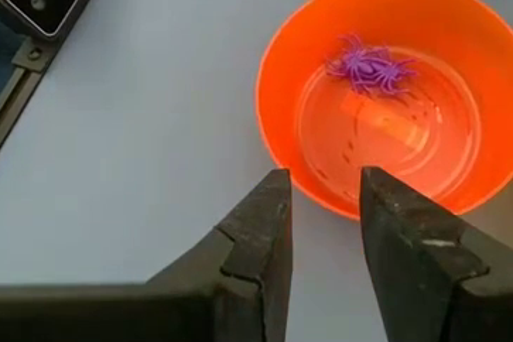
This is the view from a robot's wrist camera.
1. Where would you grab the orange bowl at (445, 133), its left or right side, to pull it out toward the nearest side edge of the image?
right
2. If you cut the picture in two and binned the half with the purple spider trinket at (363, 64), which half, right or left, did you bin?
right
